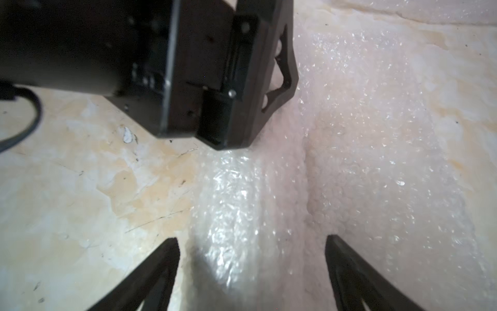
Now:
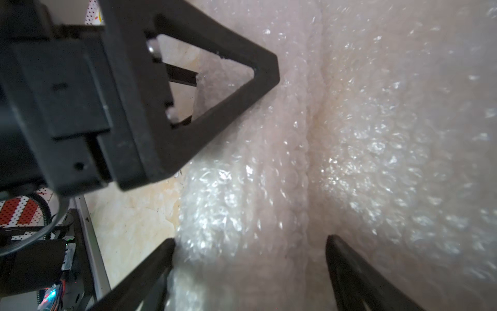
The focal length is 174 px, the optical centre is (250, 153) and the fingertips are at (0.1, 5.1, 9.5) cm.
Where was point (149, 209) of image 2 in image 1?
[63, 166]
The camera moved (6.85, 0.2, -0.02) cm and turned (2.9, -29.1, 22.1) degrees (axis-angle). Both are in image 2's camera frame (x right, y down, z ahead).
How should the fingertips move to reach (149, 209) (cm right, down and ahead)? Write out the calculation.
Same point in image 1: (63, 166)
Lens distortion: small
Without the rotation = (63, 166) rotated by (-2.9, 29.1, -22.1) degrees = (205, 207)
Shift in x = 205 − 149 = 56 px
Pixels from centre = 205 − 250 = -45 px
Depth = (focal length × move right − pixels from centre × move ahead) / shift = (174 × 6.85 − (-45) × (-0.02)) / 56 = (1191.9 − 0.9) / 56 = 1191 / 56 = 21.3 cm
Right of the camera ≈ -12.4 cm
Down from the camera ≈ 6.4 cm
Offset = (right, down, depth) − fingertips = (-12.4, 6.4, 21.3) − (0.1, 5.1, 9.5) = (-12.5, 1.3, 11.8) cm
Would closing now pinch that exact spot? no
